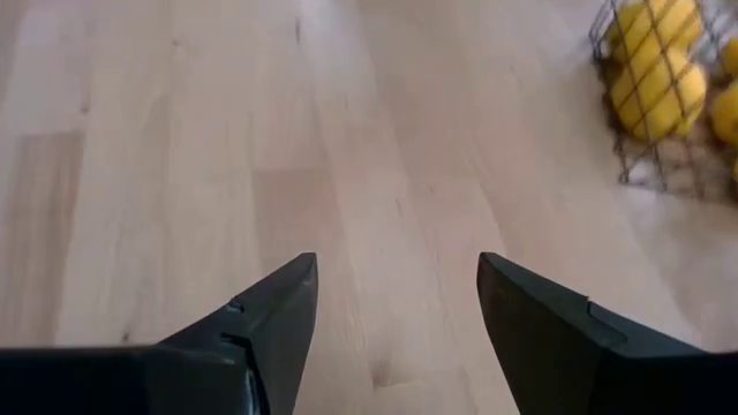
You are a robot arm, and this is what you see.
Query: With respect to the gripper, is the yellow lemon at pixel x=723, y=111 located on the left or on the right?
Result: right
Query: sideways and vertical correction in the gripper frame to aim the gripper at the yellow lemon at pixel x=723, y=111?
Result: right: 26.3 cm; up: 2.4 cm
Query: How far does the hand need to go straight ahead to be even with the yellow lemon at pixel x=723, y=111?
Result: 19.8 cm
